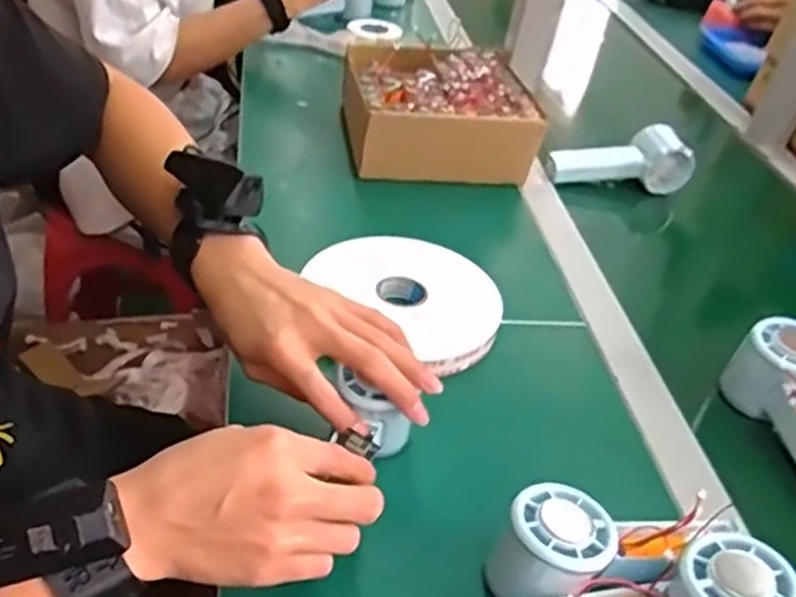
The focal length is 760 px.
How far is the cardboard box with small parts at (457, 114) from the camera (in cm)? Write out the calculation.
Opposite edges: (342, 111), (545, 119)
Physical span ≈ 22.4 cm
Span in the image = √((545 - 342)² + (119 - 111)²) = 203 px
Depth = focal length × physical span / span in the image = 760 × 22.4 / 203 = 83.9 cm
